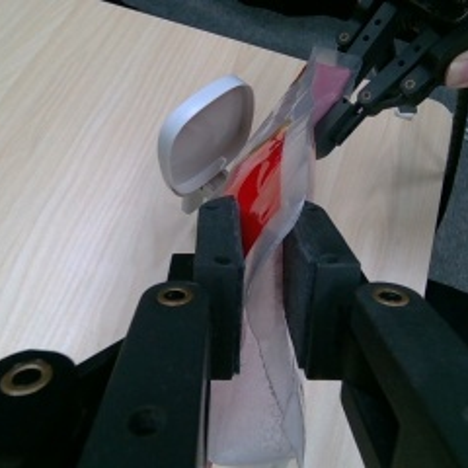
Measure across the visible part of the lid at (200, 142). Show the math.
True size ~ 7.7 cm
Edge pixels: (164, 179), (251, 92)
Size in the image = sqrt((251 - 164)**2 + (179 - 92)**2) = 123 px
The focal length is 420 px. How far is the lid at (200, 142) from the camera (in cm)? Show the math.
Depth = focal length * true size / size in the image = 420 * 7.7 / 123 = 26.3 cm
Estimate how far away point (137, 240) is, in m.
0.395
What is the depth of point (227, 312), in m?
0.085
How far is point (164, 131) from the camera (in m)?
0.239
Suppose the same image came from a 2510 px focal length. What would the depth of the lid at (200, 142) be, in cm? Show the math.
Depth = focal length * true size / size in the image = 2510 * 7.7 / 123 = 157.1 cm
